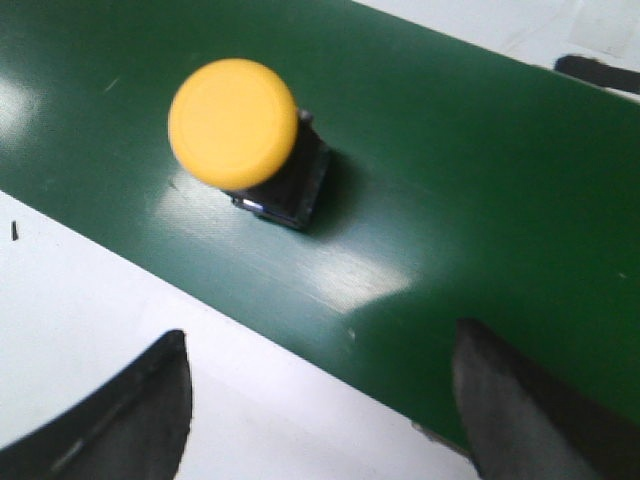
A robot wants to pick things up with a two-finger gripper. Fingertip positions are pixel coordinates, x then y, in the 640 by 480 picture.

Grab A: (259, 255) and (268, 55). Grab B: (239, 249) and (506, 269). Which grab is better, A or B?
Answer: A

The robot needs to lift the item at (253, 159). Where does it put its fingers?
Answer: [[195, 215], [326, 88]]

